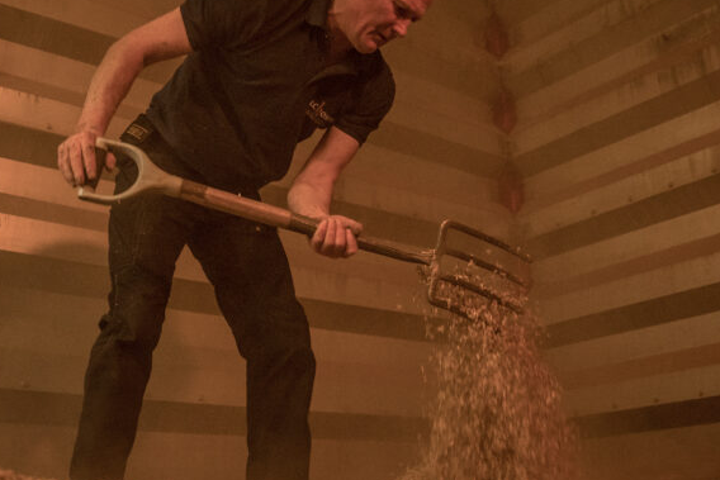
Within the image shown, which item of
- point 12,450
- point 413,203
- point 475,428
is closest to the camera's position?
point 475,428

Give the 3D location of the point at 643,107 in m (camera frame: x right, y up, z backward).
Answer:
(1.41, 0.67, -4.07)

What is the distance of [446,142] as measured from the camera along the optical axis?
14.3 feet

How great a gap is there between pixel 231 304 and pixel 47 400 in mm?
928

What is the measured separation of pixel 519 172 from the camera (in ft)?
15.1

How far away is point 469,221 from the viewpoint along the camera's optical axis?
4.30m

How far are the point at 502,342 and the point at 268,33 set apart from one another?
1229mm

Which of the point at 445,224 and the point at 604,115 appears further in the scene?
the point at 604,115

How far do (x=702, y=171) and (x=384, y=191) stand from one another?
148 cm

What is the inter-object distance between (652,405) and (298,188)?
2.03m

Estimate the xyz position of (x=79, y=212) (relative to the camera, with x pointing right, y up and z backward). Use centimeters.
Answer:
(-111, 11, -321)

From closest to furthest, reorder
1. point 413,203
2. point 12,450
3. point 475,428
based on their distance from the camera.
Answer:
1. point 475,428
2. point 12,450
3. point 413,203

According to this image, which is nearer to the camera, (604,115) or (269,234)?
(269,234)

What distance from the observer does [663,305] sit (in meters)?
3.82

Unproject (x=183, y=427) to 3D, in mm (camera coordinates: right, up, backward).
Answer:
(-696, -735, -3239)

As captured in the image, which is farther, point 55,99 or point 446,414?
point 55,99

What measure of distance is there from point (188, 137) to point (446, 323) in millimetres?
1993

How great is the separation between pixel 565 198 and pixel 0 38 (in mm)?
2813

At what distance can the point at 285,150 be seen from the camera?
2.65 meters

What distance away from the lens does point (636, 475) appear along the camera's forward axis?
149 inches

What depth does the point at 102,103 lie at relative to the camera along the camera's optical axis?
2.35m

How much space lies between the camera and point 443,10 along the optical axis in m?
4.67

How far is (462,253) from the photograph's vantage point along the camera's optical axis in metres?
2.67
